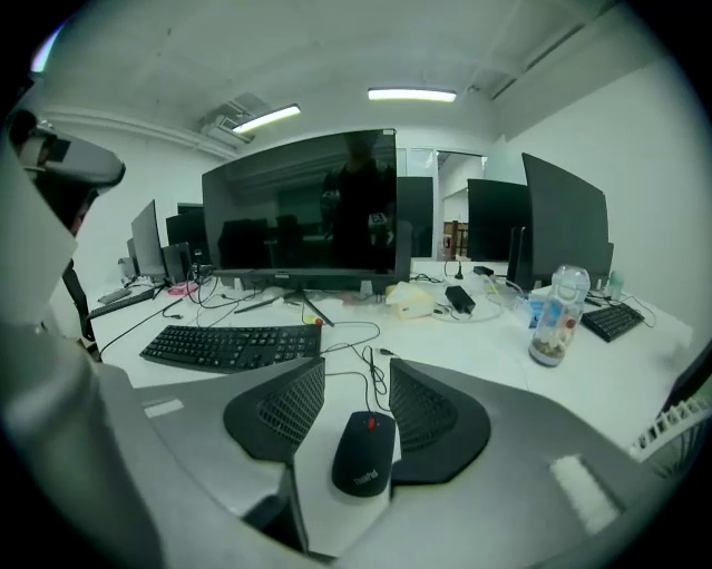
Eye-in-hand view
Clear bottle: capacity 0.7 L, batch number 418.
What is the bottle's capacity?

0.7 L

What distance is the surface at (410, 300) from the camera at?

40.3 centimetres

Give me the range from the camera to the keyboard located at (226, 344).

28.3 centimetres

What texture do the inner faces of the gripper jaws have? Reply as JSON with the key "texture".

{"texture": "grid-like mesh"}

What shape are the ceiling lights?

The ceiling lights are long, thin rectangles.

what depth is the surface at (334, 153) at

31.5 centimetres

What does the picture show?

A gripper's two dark jaws are on either side of a black mouse on a white office desk with monitors, keyboards, cables and a clear bottle.

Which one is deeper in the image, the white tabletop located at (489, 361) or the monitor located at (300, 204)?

the monitor

